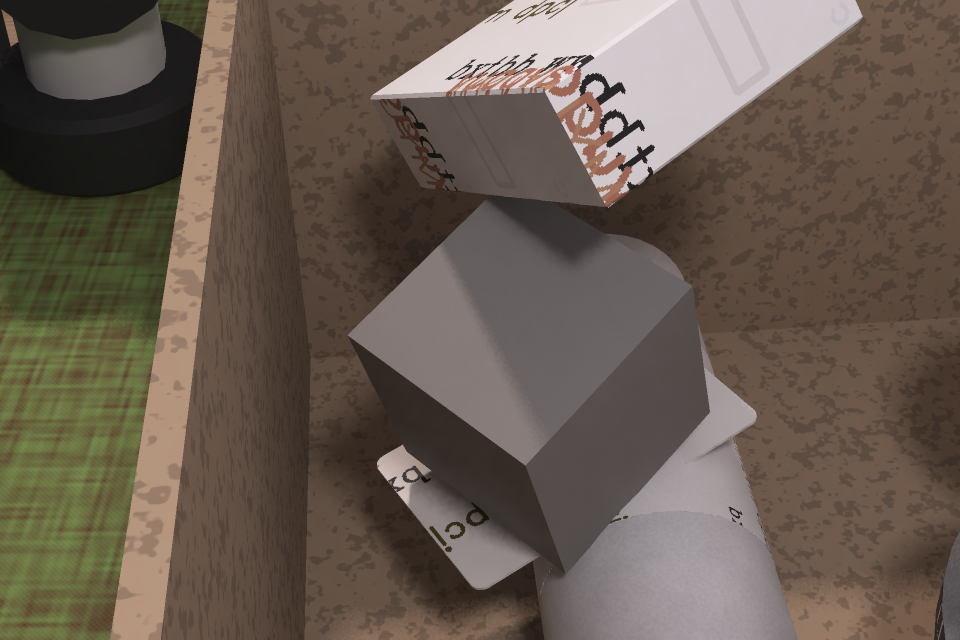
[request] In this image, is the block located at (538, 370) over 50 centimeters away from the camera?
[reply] no
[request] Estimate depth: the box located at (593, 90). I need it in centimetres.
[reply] around 27.8 centimeters
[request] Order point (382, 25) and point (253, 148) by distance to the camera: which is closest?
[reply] point (253, 148)
